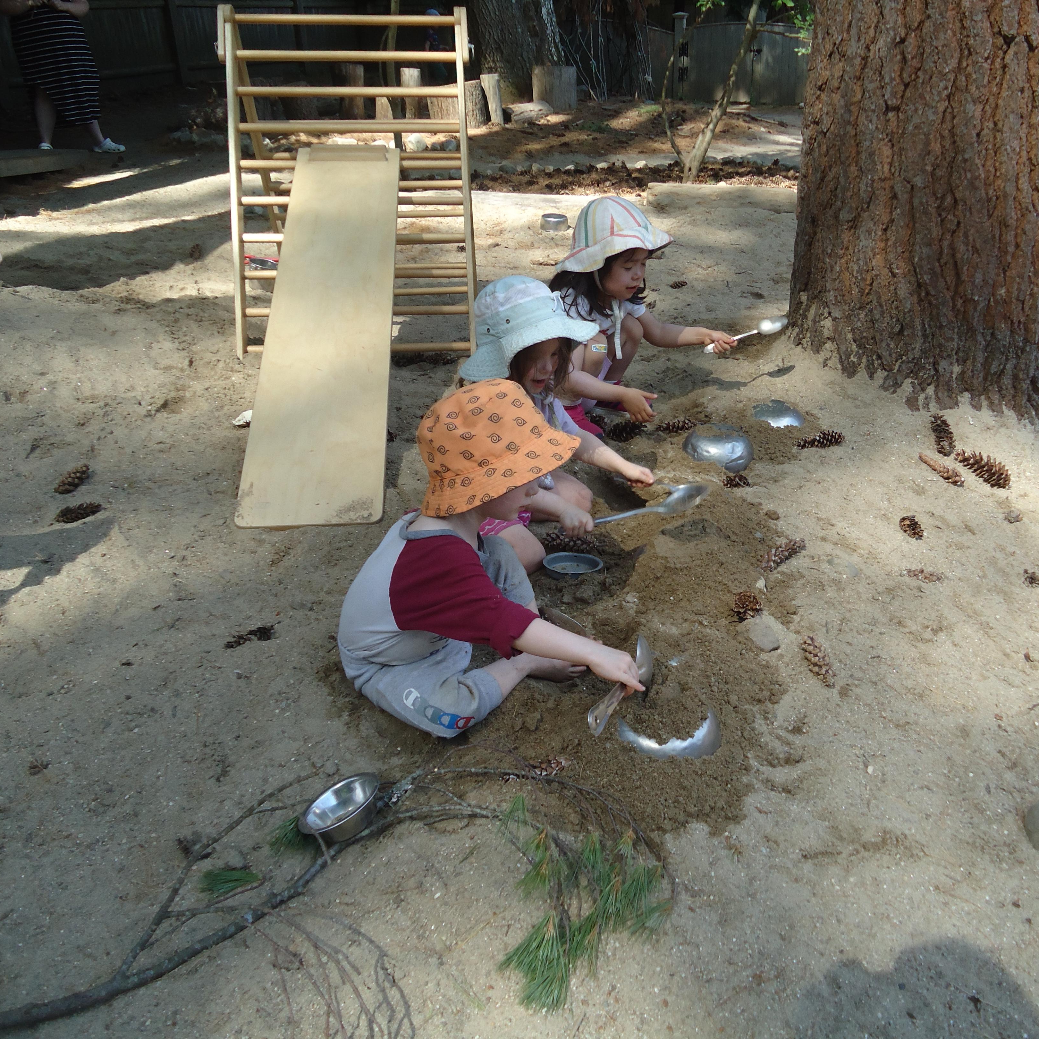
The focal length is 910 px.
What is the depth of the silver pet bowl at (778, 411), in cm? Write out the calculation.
Endpoints: (752, 415), (802, 415)
True size ≈ 21.0 cm
Apparent size = 802 - 752 = 50 px
Distance from the camera = focal length × true size / apparent size = 910 × 21.0 / 50 = 382.2 cm
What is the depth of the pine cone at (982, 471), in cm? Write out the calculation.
Endpoints: (957, 450), (1009, 485)
True size ≈ 24.0 cm
Apparent size = √((1009 - 957)² + (485 - 450)²) = 63 px
Distance from the camera = focal length × true size / apparent size = 910 × 24.0 / 63 = 346.7 cm
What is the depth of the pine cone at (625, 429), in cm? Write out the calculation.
Endpoints: (605, 436), (645, 425)
True size ≈ 17.6 cm
Apparent size = √((645 - 605)² + (436 - 425)²) = 41 px
Distance from the camera = focal length × true size / apparent size = 910 × 17.6 / 41 = 390.6 cm
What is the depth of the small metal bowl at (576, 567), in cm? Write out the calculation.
Endpoints: (543, 567), (603, 562)
True size ≈ 20.2 cm
Apparent size = √((603 - 543)² + (567 - 562)²) = 60 px
Distance from the camera = focal length × true size / apparent size = 910 × 20.2 / 60 = 306.4 cm
